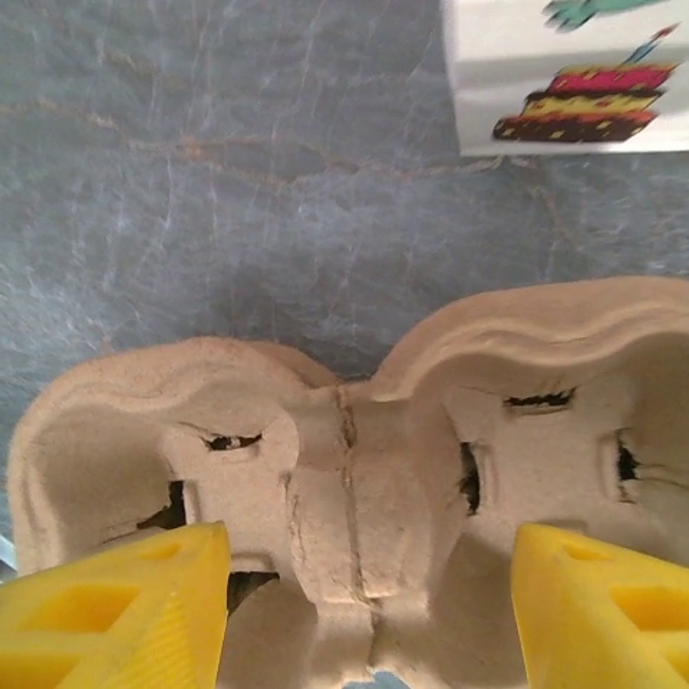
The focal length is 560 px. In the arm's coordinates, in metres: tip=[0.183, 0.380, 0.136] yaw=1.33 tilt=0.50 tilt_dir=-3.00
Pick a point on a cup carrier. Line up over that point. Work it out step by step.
Cup carrier: at (335, 458)
Spot straight below the gripper: (406, 488)
Error right in the picture ≈ -0.017 m
Error up in the picture ≈ 0.006 m
Picture right, in the arm's axes = (cos(yaw), sin(yaw)) = (cos(1.33), sin(1.33)) = (0.238, 0.971)
Picture up, in the arm's axes = (-sin(yaw), cos(yaw)) = (-0.971, 0.238)
Move = error right · picture right + error up · picture up = -0.017 · (0.238, 0.971) + 0.006 · (-0.971, 0.238) = (-0.010, -0.015) m
Target = tip + move = (0.183, 0.380) + (-0.010, -0.015) = (0.173, 0.365) m
Length of the move = √((-0.010)² + (-0.015)²) = 0.018 m
Already lined up (within 0.02 m)? 0.018 < 0.02, so yes
